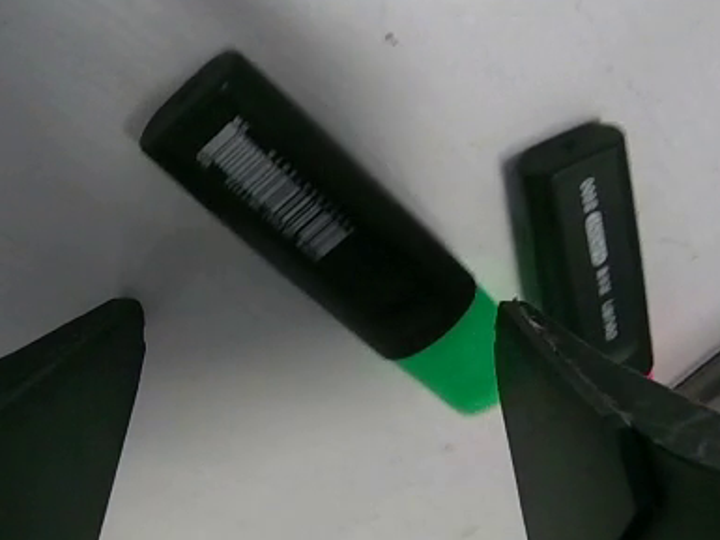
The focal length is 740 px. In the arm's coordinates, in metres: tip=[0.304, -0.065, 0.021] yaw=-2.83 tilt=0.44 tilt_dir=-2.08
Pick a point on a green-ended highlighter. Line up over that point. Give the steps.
Green-ended highlighter: pixel (229, 137)
Spot straight below the gripper: (313, 313)
Gap right in the picture ≈ -0.014 m
Gap up in the picture ≈ 0.042 m
Picture right, in the arm's axes = (cos(yaw), sin(yaw)) = (cos(-2.83), sin(-2.83)) = (-0.952, -0.307)
Picture up, in the arm's axes = (-sin(yaw), cos(yaw)) = (0.307, -0.952)
Move = gap right × picture right + gap up × picture up = -0.014 × (-0.952, -0.307) + 0.042 × (0.307, -0.952) = (0.026, -0.036) m
New position = tip + move = (0.304, -0.065) + (0.026, -0.036) = (0.330, -0.101) m
Distance to move = √(0.026² + (-0.036)²) = 0.044 m
Lined up to begin with (within 0.02 m)? 0.044 ≥ 0.02, so no
